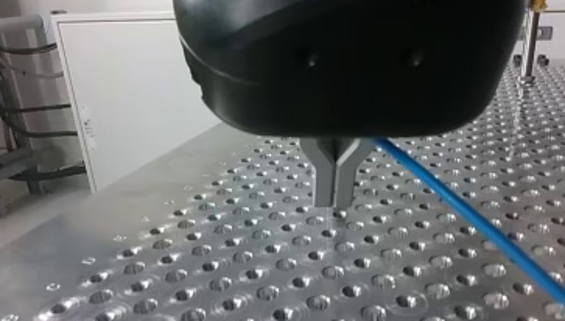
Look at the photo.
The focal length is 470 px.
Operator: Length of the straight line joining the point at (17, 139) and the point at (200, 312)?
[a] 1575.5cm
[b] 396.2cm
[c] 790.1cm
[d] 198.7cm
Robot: d
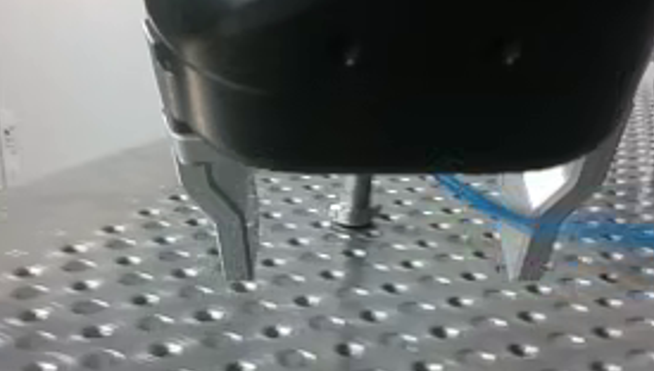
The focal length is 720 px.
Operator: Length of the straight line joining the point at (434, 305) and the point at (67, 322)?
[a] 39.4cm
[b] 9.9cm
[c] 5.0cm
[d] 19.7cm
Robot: b
